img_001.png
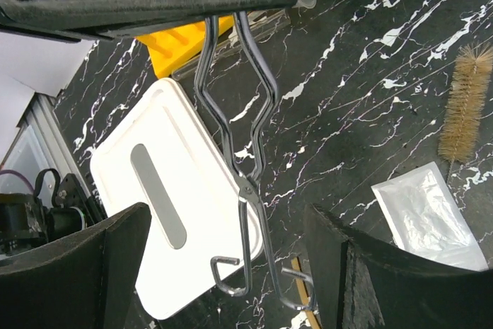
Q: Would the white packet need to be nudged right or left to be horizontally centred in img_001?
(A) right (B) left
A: B
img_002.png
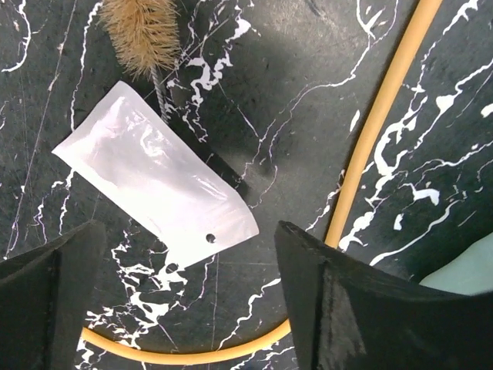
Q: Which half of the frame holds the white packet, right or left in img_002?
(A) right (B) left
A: B
